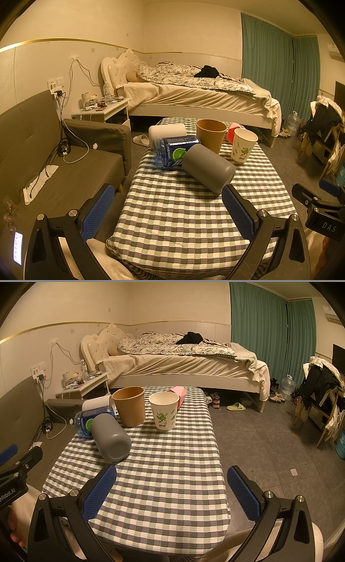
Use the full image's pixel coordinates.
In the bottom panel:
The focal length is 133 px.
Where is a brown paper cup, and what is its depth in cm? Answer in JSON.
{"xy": [130, 406], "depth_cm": 31.1}
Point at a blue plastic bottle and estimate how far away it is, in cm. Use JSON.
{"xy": [90, 419], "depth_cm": 28.8}
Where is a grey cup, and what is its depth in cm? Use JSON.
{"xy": [111, 440], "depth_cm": 22.4}
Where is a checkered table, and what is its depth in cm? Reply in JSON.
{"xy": [168, 475], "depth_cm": 23.0}
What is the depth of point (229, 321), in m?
1.858
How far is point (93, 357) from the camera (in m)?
1.196
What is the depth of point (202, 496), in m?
0.193
